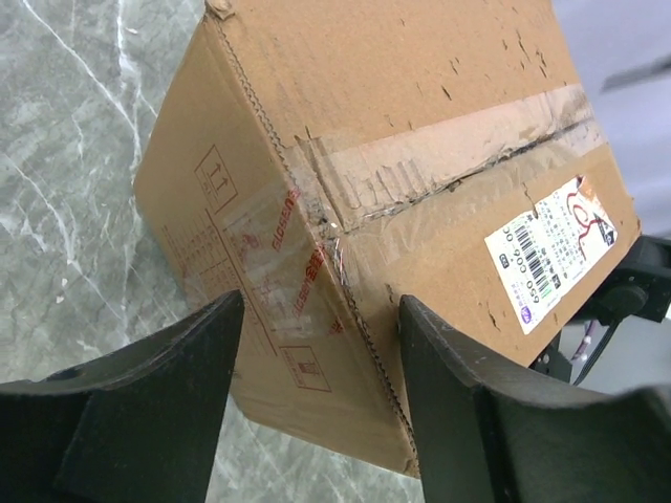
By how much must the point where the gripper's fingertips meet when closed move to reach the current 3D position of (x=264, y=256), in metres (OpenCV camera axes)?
(-0.021, -0.017, 0.008)

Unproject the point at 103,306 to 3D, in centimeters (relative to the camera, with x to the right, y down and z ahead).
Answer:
(-14.8, 3.4, 26.1)

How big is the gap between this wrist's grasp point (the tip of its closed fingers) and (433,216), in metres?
0.057

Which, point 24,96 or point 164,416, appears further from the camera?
point 24,96

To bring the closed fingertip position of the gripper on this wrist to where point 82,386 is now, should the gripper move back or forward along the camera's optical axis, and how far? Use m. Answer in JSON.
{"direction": "back", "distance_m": 0.082}

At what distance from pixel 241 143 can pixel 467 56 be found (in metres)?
0.131

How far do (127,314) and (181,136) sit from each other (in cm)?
14.8

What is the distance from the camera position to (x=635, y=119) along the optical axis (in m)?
0.597

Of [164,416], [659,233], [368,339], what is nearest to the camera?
[164,416]

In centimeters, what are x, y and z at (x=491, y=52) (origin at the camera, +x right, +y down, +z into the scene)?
(8.3, -10.7, 21.6)

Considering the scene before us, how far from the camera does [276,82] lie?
13.7 centimetres

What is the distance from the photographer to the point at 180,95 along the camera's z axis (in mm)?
161

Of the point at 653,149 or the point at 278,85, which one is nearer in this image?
the point at 278,85

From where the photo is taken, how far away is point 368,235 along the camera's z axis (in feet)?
0.466

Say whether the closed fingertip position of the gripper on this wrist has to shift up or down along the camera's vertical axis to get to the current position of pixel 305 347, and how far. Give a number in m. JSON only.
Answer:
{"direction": "down", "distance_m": 0.019}

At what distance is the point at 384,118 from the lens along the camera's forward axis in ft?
0.523

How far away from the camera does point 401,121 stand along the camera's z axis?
0.164 meters

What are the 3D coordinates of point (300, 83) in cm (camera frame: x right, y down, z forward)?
(-1.2, -6.0, 14.3)

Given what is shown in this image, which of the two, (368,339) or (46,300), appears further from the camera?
(46,300)

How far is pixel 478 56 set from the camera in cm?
20.8

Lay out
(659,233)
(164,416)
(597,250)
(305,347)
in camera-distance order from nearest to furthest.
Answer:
(164,416)
(305,347)
(597,250)
(659,233)

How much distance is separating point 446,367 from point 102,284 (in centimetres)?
24.9

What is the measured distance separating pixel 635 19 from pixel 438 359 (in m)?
0.626

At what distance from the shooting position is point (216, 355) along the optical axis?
122mm

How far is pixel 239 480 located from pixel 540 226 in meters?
0.255

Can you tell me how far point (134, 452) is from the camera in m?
0.074

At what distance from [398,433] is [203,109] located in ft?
0.440
